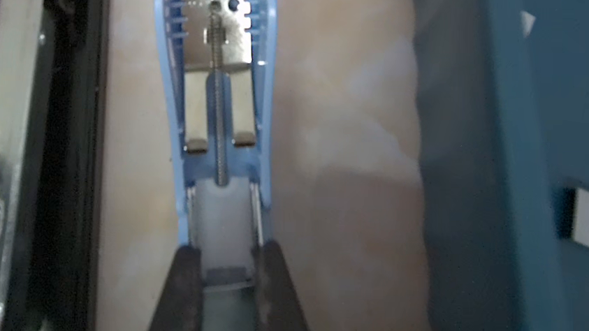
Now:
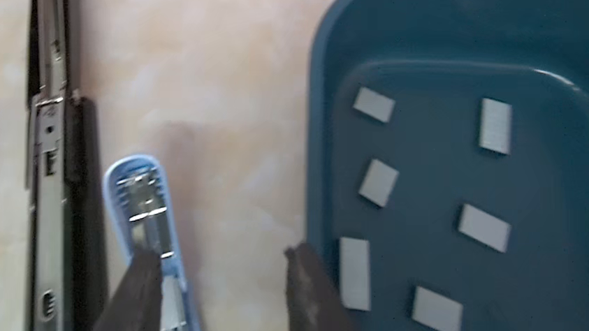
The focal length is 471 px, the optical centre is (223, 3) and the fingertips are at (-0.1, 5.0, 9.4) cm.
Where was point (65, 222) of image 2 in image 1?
[38, 77]
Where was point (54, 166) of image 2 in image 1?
out of view
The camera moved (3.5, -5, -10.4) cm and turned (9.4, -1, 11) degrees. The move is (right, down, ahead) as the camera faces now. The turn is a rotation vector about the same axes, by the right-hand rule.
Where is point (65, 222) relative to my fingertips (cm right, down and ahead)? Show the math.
Match in image 1: (38, 77)
Lens distortion: small, but non-square pixels can throw off triangulation
Estimated depth: about 21.0 cm
Right of the camera: about -7.1 cm
Down from the camera: about 9.2 cm
From the fingertips = (right, down, depth) - fingertips = (-7.1, 9.2, 21.0) - (-0.1, 5.0, 9.4) = (-7.0, 4.2, 11.6) cm
Would closing now pinch that exact spot? no
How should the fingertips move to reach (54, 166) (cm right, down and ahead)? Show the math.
Match in image 1: out of view, so can't triangulate
Estimated depth: about 22.5 cm
Right of the camera: about -8.1 cm
Down from the camera: about 7.3 cm
From the fingertips = (right, down, depth) - fingertips = (-8.1, 7.3, 22.5) - (-0.1, 5.0, 9.4) = (-8.0, 2.3, 13.1) cm
Would closing now pinch that exact spot? no
